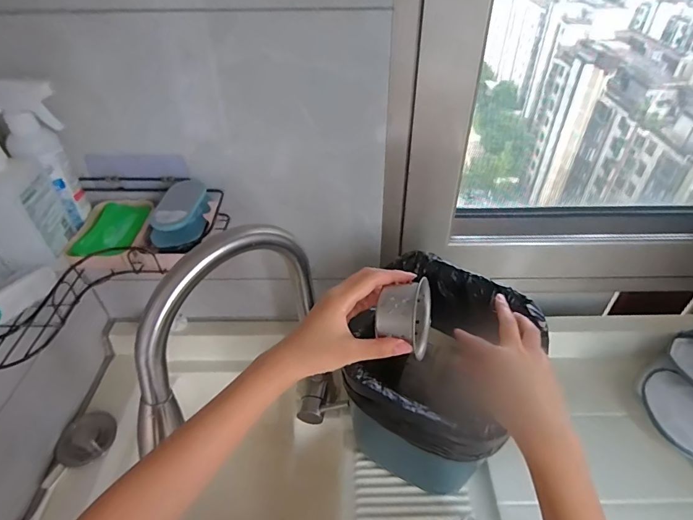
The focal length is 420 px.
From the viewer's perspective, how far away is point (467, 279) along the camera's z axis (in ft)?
1.77

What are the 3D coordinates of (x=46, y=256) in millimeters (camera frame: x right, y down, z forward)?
(-362, -5, 512)

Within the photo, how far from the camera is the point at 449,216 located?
62.8 cm

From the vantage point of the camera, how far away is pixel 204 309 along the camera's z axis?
2.578 ft

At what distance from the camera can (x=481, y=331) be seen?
0.56 metres

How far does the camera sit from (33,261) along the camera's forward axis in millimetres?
508

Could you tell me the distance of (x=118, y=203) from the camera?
60.6 centimetres

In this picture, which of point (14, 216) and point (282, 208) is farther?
point (282, 208)

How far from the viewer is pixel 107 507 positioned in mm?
334

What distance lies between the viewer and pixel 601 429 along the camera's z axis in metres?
0.69

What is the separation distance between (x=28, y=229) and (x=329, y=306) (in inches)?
14.88

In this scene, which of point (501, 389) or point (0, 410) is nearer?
point (501, 389)

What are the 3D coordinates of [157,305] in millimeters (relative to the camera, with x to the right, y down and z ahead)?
(-171, 41, 383)

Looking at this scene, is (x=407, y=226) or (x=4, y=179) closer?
(x=4, y=179)

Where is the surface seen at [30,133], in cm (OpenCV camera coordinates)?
(-36.1, -14.5, 48.5)

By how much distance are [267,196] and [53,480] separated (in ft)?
1.67

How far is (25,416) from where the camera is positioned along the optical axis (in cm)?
57.4

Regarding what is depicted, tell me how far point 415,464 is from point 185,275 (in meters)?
0.45

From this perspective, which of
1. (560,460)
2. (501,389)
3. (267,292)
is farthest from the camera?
(267,292)

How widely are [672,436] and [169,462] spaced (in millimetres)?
701

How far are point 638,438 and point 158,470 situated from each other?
698 millimetres

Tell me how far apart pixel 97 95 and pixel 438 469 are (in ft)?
2.26

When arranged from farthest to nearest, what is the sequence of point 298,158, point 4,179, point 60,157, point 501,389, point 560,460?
point 298,158
point 60,157
point 4,179
point 501,389
point 560,460
